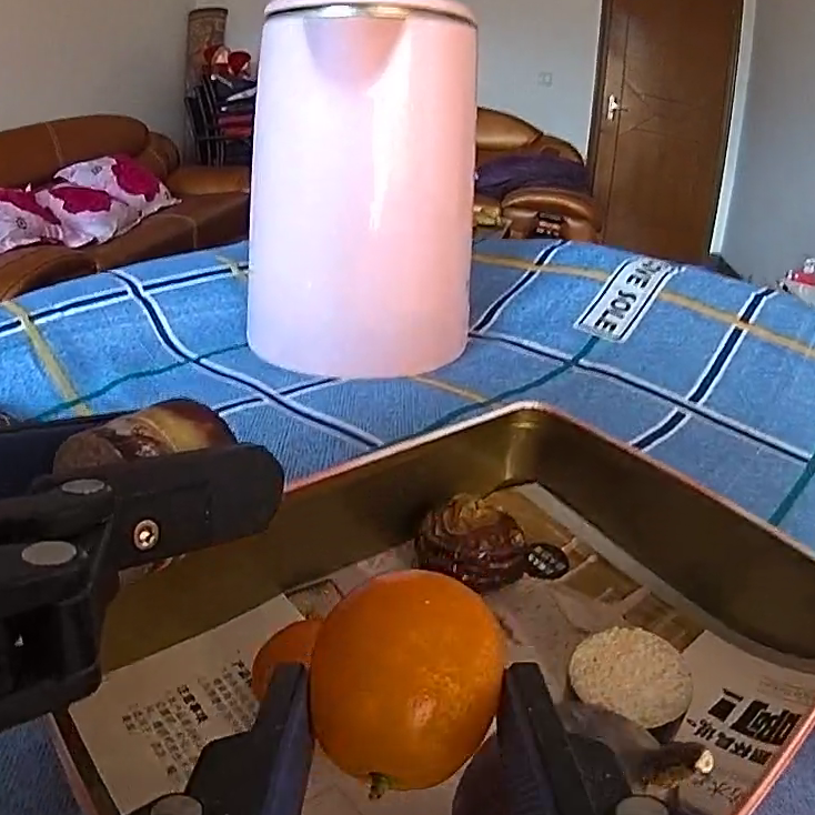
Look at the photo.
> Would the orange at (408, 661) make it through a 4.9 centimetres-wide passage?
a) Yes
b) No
a
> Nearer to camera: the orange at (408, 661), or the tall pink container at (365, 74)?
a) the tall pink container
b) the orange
b
